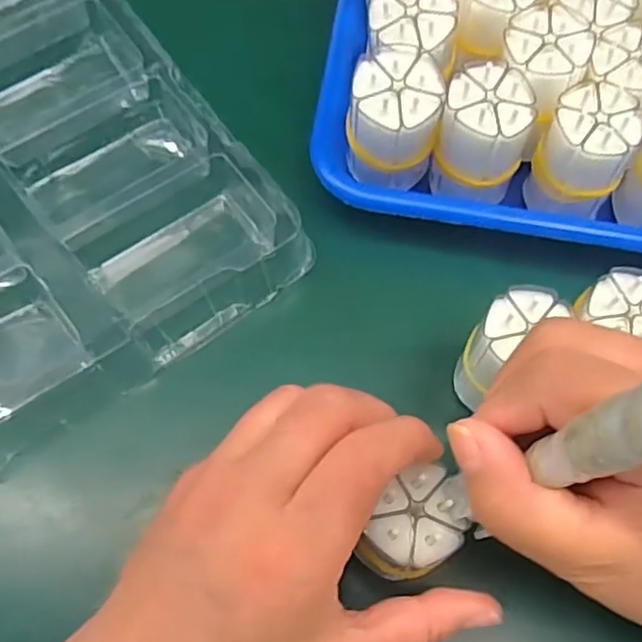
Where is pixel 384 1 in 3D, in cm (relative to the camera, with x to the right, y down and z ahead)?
(3.0, -13.1, 30.5)

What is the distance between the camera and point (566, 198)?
30.6 centimetres

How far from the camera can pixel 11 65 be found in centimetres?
36.9

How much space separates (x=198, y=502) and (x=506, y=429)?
97 mm

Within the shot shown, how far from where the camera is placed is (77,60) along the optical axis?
369 mm

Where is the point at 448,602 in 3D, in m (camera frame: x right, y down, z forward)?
(0.043, 0.096, 0.198)

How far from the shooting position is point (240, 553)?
17.9cm

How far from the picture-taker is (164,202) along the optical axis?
1.105 feet

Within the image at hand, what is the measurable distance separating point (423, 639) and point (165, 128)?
274 millimetres

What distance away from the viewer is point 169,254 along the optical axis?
32.3 centimetres

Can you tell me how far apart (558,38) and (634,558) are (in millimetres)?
229

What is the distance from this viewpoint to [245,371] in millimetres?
312

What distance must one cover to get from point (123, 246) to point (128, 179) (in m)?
0.04

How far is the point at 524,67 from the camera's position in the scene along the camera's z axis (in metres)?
0.29

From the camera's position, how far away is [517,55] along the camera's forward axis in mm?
295

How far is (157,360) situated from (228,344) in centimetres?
3.6

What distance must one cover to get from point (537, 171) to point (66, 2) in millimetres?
260

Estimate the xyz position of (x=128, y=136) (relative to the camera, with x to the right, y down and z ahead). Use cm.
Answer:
(-9.2, -8.4, 35.1)
